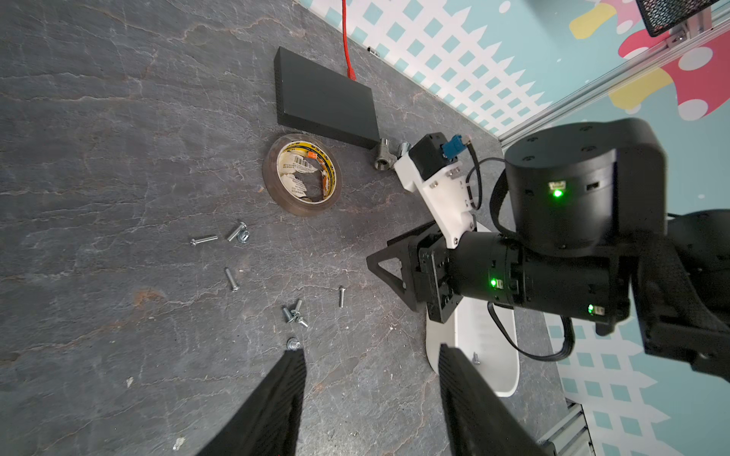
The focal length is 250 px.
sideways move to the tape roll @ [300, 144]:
Left: 8.6cm
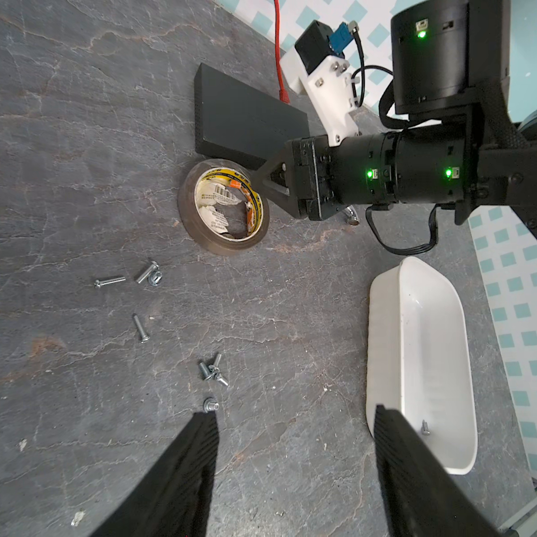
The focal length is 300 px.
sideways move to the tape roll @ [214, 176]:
Left: 8.4cm
